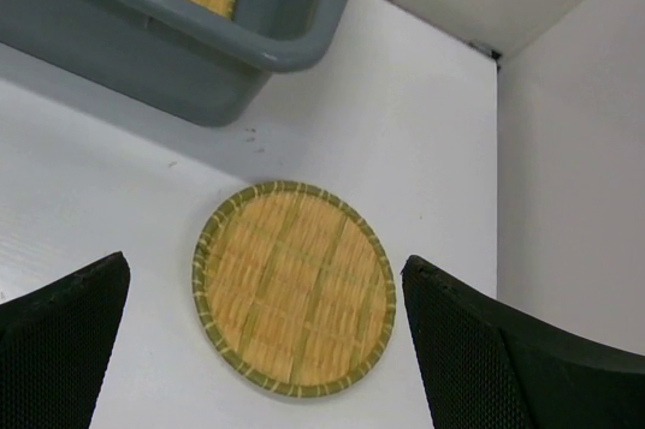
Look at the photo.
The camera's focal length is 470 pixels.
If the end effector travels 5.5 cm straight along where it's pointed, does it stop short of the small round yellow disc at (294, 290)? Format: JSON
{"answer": true}
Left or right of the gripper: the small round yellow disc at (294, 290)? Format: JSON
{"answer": "right"}
